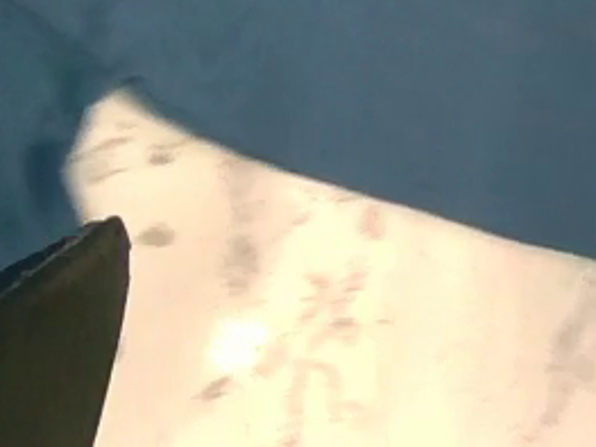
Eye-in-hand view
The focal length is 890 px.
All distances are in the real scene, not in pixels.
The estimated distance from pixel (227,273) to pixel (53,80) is 3.3 in.
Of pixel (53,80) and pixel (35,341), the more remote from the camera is pixel (53,80).
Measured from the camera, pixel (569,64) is 16.9 in away.
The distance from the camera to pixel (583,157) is 17.1 in.
